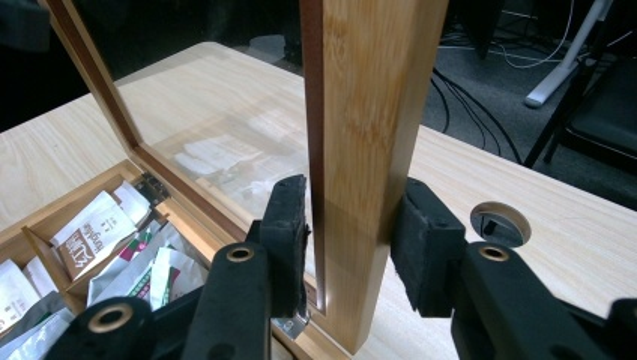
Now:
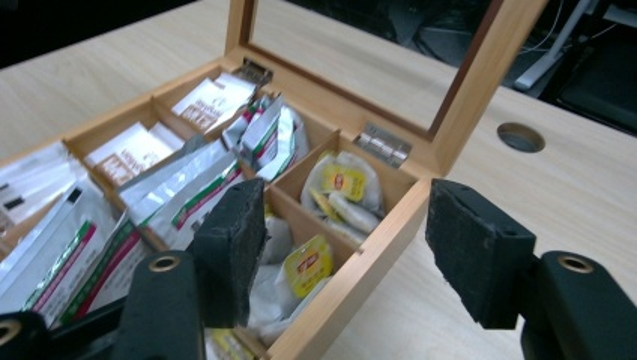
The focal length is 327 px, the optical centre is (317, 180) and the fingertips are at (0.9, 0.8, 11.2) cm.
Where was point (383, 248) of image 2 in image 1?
out of view
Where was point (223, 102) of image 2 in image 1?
[112, 225]
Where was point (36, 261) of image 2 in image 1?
out of view
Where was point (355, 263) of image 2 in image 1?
out of view
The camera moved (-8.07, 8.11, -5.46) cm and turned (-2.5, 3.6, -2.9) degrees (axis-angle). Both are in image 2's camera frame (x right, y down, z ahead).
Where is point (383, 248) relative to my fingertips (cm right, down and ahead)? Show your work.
Same point in image 1: out of view, so can't triangulate
Depth by eye ≈ 17.9 cm
Right of the camera = (x - centre x) · depth / focal length = (383 - 317) · 17.9 / 327 = 3.6 cm
Down from the camera = (y - centre y) · depth / focal length = (248 - 180) · 17.9 / 327 = 3.7 cm
Offset = (right, down, depth) - fingertips = (3.6, 3.7, 17.9) - (0.9, 0.8, 11.2) = (2.7, 2.9, 6.7) cm
Between the fingers? no
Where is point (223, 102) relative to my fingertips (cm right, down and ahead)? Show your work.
Same point in image 1: (112, 225)
Lens distortion: small
Corrected for the turn = (112, 225) rotated by (2.5, -3.6, 2.9) degrees = (81, 201)
Shift in x = 81 - 223 = -142 px
Pixels from centre = 81 - 317 = -236 px
Depth = (focal length · move right - pixels from centre · move ahead) / shift = (327 · (-8.07) - (-236) · (-5.46)) / (-142) = (-2638.89 - 1288.56) / (-142) = -3927.45 / (-142) = 27.7 cm
Right of the camera = (x - centre x) · depth / focal length = (223 - 317) · 27.7 / 327 = -8.0 cm
Down from the camera = (y - centre y) · depth / focal length = (102 - 180) · 27.7 / 327 = -6.6 cm
Offset = (right, down, depth) - fingertips = (-8.0, -6.6, 27.7) - (0.9, 0.8, 11.2) = (-8.9, -7.4, 16.5) cm
Between the fingers? no
